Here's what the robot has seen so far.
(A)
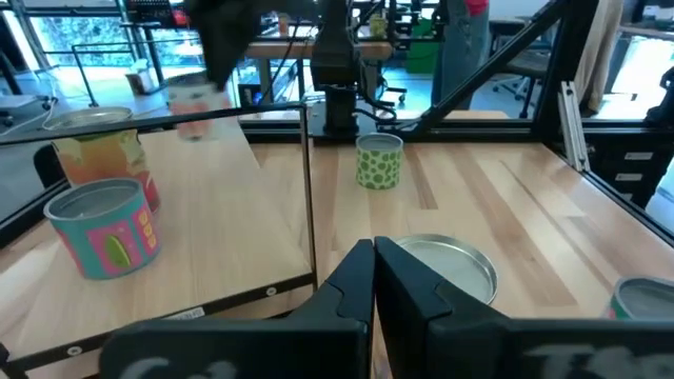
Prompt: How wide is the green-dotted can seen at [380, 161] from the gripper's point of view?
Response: 2.4 inches

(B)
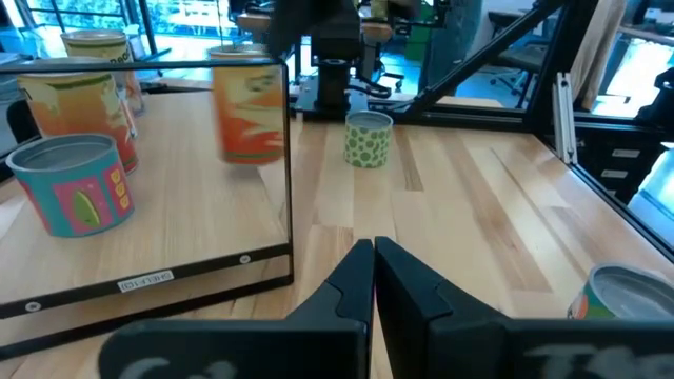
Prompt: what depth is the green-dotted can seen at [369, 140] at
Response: 17.4 inches

